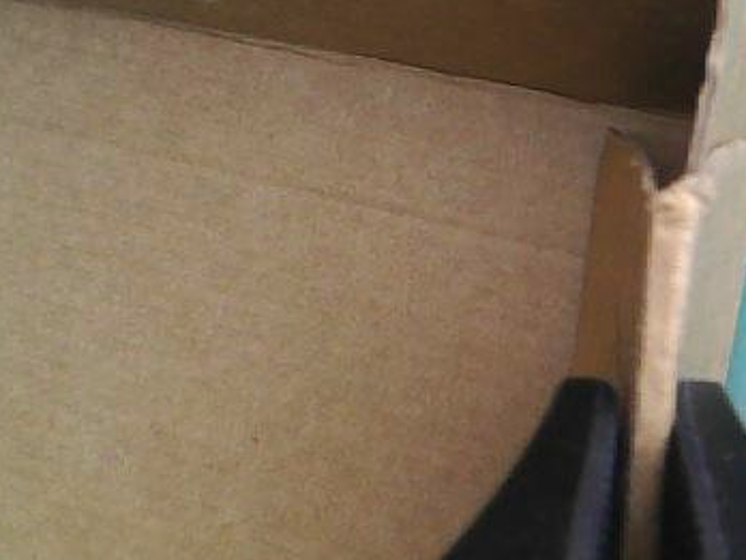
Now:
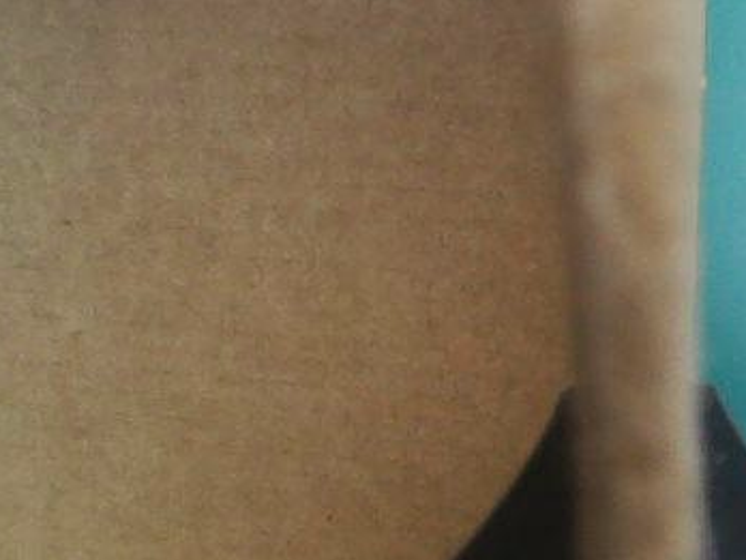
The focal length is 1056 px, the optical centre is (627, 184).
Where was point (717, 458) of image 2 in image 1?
on the gripper
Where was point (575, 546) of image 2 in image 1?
on the gripper
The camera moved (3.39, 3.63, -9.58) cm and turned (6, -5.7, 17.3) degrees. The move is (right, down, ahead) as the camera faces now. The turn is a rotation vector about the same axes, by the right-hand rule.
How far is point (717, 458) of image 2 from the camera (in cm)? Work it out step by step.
Same point in image 1: it moves with the camera, so can't triangulate
Estimated depth: about 10.4 cm
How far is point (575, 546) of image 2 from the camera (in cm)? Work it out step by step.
Same point in image 1: it moves with the camera, so can't triangulate
Estimated depth: about 8.6 cm
